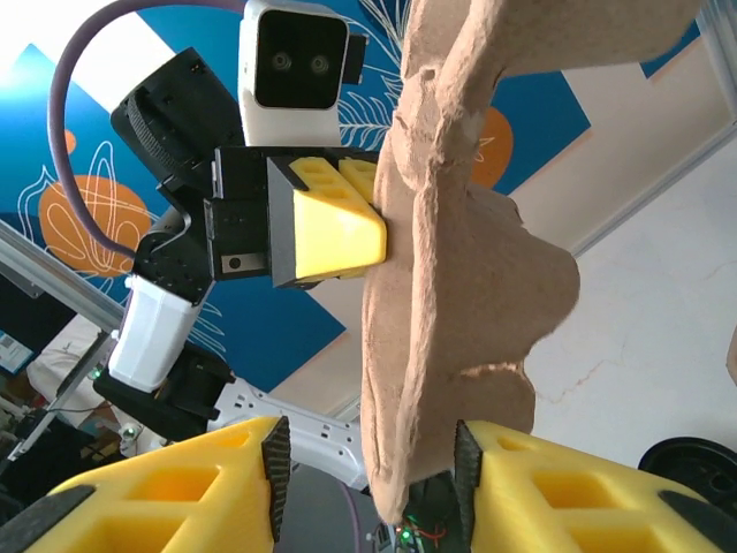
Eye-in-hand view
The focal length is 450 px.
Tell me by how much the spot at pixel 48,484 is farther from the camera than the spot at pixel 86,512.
83.9 inches
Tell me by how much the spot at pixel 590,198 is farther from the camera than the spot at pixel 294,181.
24.5 inches
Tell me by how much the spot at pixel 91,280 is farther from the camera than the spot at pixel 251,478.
26.3 inches
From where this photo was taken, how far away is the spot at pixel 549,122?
28.4 inches
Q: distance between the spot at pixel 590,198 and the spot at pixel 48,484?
104.6 inches
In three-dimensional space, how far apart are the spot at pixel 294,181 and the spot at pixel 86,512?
5.3 inches
